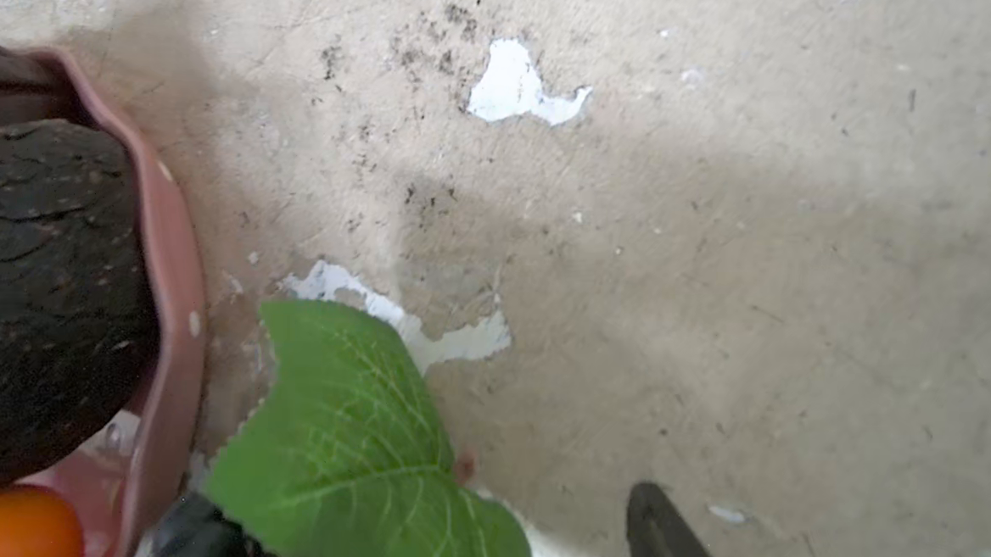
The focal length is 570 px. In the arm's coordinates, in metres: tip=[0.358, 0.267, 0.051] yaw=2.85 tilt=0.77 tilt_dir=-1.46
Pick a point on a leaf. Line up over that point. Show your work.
Leaf: at (335, 481)
Where the gripper would land: (544, 474)
Error right in the picture ~ -0.019 m
Error up in the picture ~ 0.007 m
Picture right, in the arm's axes = (cos(yaw), sin(yaw)) = (cos(2.85), sin(2.85)) = (-0.958, 0.287)
Picture up, in the arm's axes = (-sin(yaw), cos(yaw)) = (-0.287, -0.958)
Move = error right * picture right + error up * picture up = -0.019 * (-0.958, 0.287) + 0.007 * (-0.287, -0.958) = (0.016, -0.012) m
New position = tip + move = (0.358, 0.267) + (0.016, -0.012) = (0.374, 0.255) m
Distance to move = sqrt(0.016**2 + (-0.012)**2) = 0.02000 m
Lined up to begin with (within 0.02 m)? 0.02000 >= 0.02, so no
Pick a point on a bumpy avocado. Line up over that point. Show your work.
Bumpy avocado: at (2, 330)
Where the gripper would land: (544, 474)
Error right in the picture ~ -0.102 m
Error up in the picture ~ 0.028 m
Picture right, in the arm's axes = (cos(yaw), sin(yaw)) = (cos(2.85), sin(2.85)) = (-0.958, 0.287)
Picture up, in the arm's axes = (-sin(yaw), cos(yaw)) = (-0.287, -0.958)
Move = error right * picture right + error up * picture up = -0.102 * (-0.958, 0.287) + 0.028 * (-0.287, -0.958) = (0.090, -0.056) m
New position = tip + move = (0.358, 0.267) + (0.090, -0.056) = (0.448, 0.211) m
Distance to move = sqrt(0.090**2 + (-0.056)**2) = 0.106 m
Lined up to begin with (within 0.02 m)? 0.106 >= 0.02, so no
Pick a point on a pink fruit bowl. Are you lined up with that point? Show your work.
Pink fruit bowl: at (154, 446)
Where the gripper would land: (544, 474)
Error right in the picture ~ -0.096 m
Error up in the picture ~ 0.003 m
Picture right, in the arm's axes = (cos(yaw), sin(yaw)) = (cos(2.85), sin(2.85)) = (-0.958, 0.287)
Picture up, in the arm's axes = (-sin(yaw), cos(yaw)) = (-0.287, -0.958)
Move = error right * picture right + error up * picture up = -0.096 * (-0.958, 0.287) + 0.003 * (-0.287, -0.958) = (0.091, -0.030) m
New position = tip + move = (0.358, 0.267) + (0.091, -0.030) = (0.449, 0.237) m
Distance to move = sqrt(0.091**2 + (-0.030)**2) = 0.096 m
Lined up (within 0.02 m)? 0.096 >= 0.02, so no
